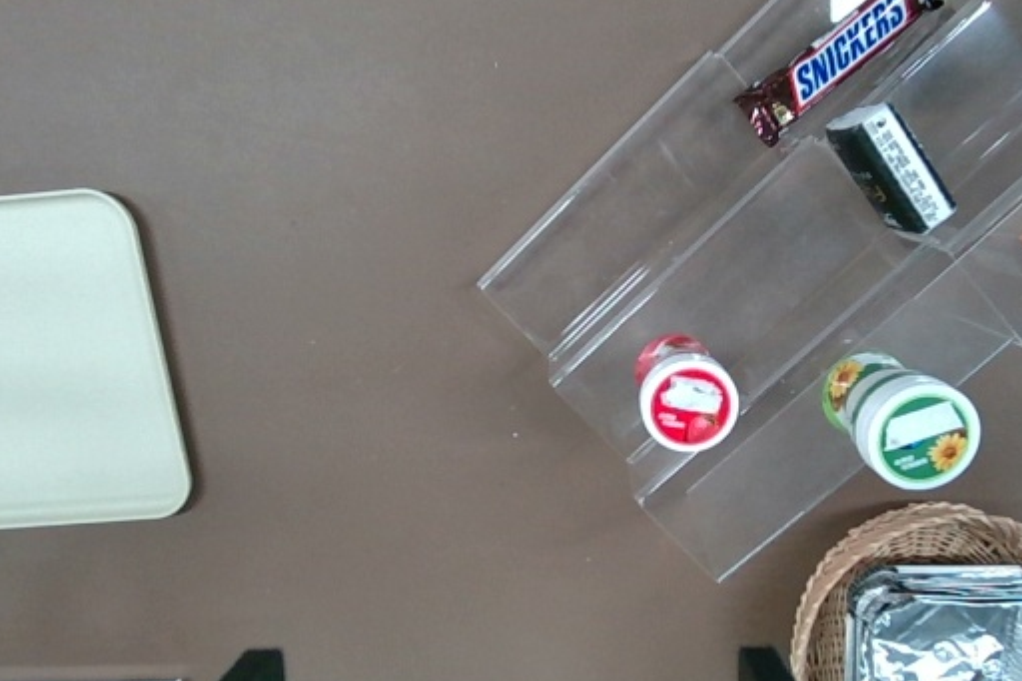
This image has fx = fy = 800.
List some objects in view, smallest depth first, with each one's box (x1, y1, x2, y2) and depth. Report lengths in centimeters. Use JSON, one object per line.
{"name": "white round container", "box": [824, 353, 982, 491], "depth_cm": 37.1}
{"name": "white round container", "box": [637, 336, 739, 453], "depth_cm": 39.3}
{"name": "small black box", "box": [826, 104, 956, 234], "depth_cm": 41.6}

